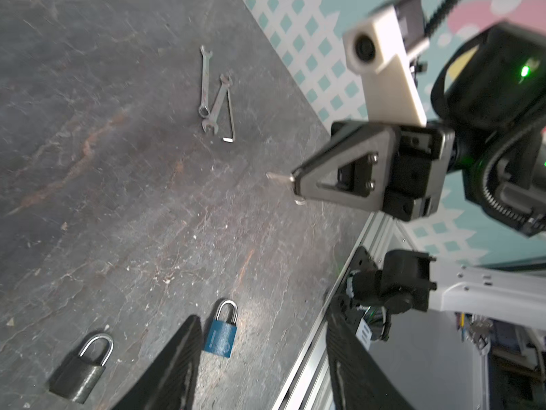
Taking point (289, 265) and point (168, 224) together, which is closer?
point (168, 224)

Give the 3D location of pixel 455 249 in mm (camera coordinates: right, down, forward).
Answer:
(496, 114, 651)

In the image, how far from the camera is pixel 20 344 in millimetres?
201

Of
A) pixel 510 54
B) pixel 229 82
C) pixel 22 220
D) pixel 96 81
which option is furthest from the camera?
pixel 229 82

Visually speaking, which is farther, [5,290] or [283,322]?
[283,322]

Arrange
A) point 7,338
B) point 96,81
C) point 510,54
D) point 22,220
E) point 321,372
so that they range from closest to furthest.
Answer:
1. point 510,54
2. point 7,338
3. point 22,220
4. point 96,81
5. point 321,372

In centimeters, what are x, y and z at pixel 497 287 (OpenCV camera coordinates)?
(30.7, 10.6, 33.1)

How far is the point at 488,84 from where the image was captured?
189 mm

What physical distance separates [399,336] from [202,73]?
0.660m

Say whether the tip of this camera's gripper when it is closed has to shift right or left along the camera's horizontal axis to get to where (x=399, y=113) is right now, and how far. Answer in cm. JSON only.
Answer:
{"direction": "right", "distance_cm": 10.7}

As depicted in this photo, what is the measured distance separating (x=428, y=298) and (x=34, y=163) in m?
0.551

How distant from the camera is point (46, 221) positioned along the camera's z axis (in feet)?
0.770

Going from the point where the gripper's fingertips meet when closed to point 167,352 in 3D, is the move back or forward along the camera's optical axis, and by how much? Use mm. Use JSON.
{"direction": "back", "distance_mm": 24}

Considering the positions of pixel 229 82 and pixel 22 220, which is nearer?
pixel 22 220

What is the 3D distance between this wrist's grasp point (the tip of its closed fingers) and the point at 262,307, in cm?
27.9

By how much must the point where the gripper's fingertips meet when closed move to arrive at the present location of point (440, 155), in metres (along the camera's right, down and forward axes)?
(0.123, -0.081, 0.071)

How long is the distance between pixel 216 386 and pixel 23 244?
0.850 feet

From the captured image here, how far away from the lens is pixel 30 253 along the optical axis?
0.221m

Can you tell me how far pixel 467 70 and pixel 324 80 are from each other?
474 millimetres

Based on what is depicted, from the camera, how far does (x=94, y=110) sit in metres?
0.295

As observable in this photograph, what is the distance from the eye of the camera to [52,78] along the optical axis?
276 millimetres

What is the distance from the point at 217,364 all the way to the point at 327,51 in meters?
0.665

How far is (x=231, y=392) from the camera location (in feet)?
0.965

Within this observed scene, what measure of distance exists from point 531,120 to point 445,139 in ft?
0.265

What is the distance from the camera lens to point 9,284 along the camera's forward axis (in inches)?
8.14

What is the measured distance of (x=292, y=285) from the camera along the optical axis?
0.401 metres

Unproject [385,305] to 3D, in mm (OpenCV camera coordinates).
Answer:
(192, 161, 407)
